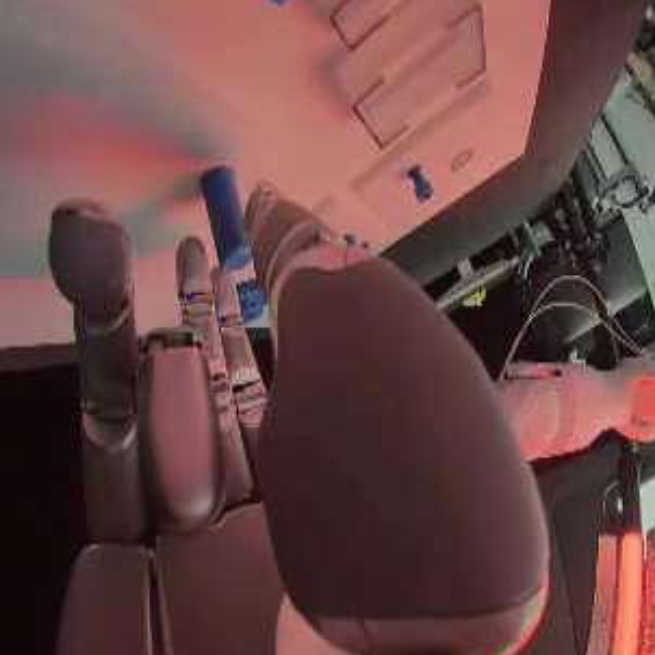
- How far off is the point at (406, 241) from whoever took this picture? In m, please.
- Its depth is about 0.362 m.
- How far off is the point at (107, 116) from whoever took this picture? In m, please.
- Its depth is about 0.077 m.
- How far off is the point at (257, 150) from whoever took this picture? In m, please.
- Its depth is about 0.134 m.
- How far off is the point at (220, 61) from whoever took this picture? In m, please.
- Its depth is about 0.087 m.
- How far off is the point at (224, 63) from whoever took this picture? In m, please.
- Its depth is about 0.089 m.
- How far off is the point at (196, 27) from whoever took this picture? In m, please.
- Its depth is about 0.071 m.
